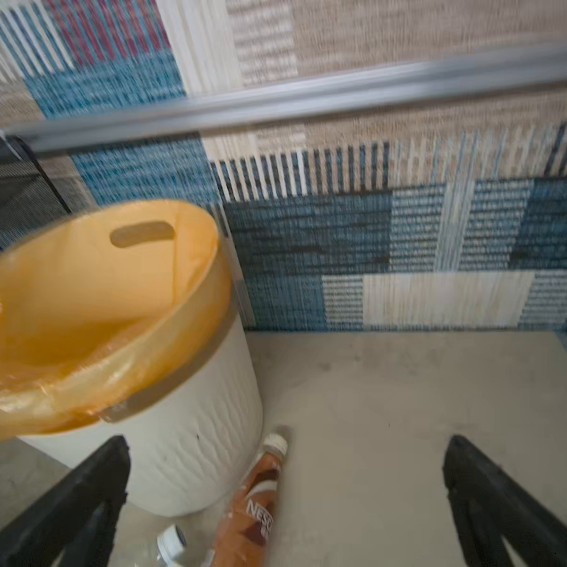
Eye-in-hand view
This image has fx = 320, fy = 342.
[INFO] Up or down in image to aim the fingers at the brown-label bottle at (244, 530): down
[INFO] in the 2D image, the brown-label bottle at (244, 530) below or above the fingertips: below
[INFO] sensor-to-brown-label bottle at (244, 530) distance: 33.9 cm
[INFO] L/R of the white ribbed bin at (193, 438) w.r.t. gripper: left
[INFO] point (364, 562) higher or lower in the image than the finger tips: lower
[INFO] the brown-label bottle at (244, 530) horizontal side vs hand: left
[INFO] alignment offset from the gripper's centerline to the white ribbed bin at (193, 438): 9.2 cm left, then 19.0 cm down
